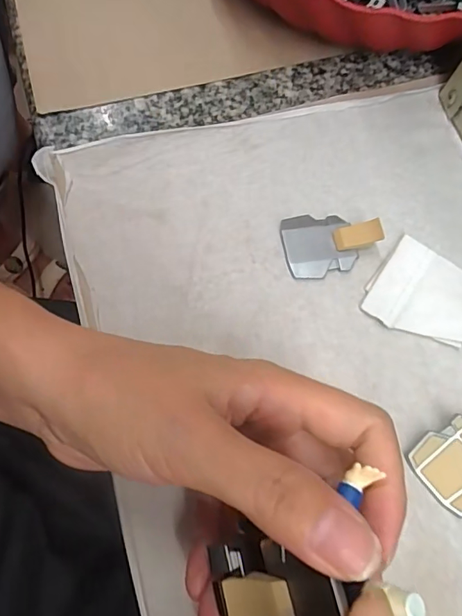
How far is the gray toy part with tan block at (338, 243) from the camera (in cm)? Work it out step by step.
Opposite edges: (280, 237), (384, 237)
Physical size ≈ 5.4 cm
Size in pixels = 384 - 280 = 104 px
Focal length ≈ 480 px
Distance from the camera = focal length * physical size / size in pixels = 480 * 5.4 / 104 = 24.9 cm
